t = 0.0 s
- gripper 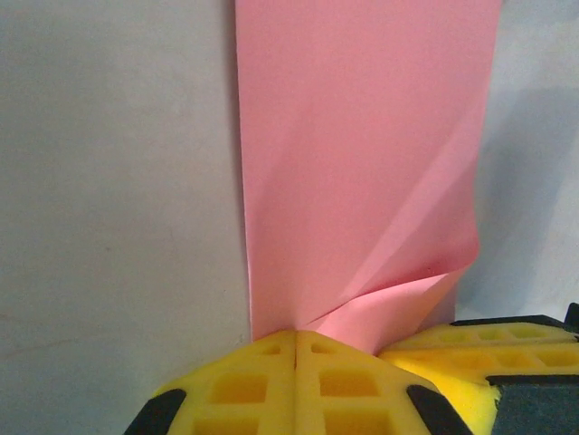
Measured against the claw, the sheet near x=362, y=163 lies right.
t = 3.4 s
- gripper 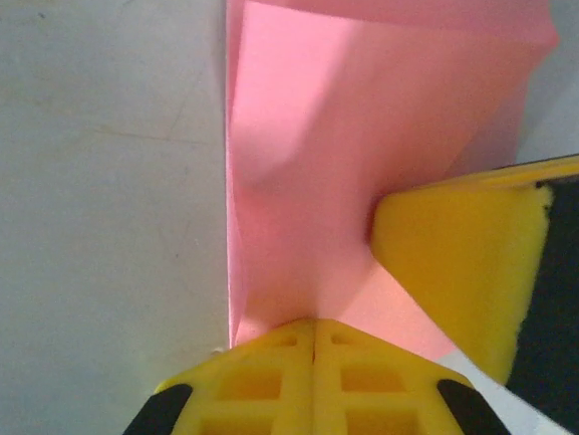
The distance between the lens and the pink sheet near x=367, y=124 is 8.5 centimetres.
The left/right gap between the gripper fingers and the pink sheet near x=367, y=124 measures 1.1 centimetres right.
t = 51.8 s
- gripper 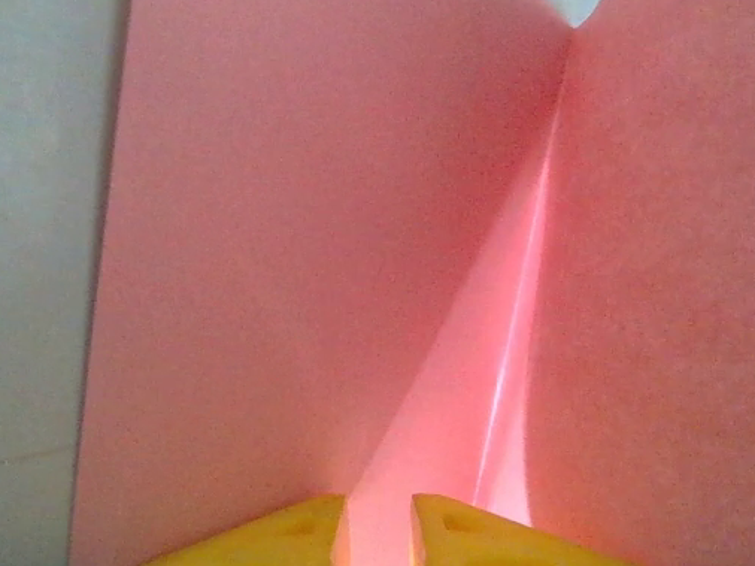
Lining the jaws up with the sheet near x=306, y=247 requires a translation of 0.9 centimetres left and 4.5 centimetres up.
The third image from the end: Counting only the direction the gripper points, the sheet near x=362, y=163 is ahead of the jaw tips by 1.9 centimetres.
